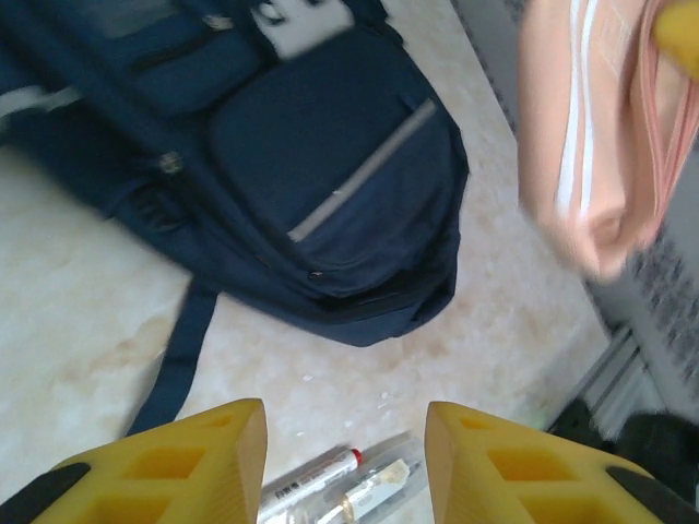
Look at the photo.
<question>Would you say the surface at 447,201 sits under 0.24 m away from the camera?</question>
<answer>No.</answer>
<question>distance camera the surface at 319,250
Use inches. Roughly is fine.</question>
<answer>13 in.</answer>
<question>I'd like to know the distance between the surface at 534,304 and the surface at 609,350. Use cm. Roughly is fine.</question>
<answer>18 cm.</answer>
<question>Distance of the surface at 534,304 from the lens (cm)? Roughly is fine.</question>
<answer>57 cm.</answer>
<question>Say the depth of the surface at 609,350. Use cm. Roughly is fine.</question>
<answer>65 cm.</answer>
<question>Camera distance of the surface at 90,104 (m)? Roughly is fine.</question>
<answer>0.27 m.</answer>
